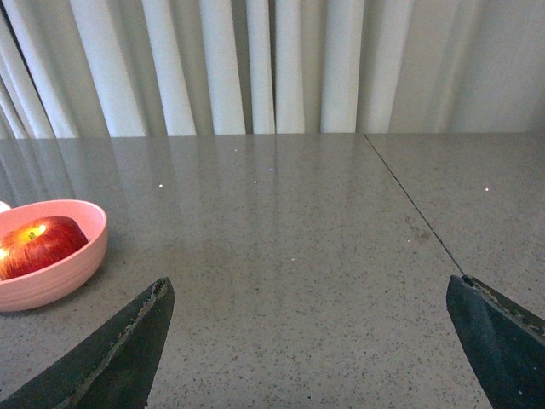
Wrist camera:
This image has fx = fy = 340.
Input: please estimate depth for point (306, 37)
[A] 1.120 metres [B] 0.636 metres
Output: [B]
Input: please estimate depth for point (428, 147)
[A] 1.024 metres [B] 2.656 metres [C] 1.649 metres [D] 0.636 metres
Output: [D]
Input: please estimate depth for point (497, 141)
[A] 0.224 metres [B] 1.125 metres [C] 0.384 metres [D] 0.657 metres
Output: [D]
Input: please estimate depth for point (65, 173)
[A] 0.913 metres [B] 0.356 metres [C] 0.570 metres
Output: [C]
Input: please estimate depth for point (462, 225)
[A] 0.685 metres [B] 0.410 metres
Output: [B]
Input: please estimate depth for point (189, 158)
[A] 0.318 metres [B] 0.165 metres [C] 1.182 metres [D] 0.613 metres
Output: [D]
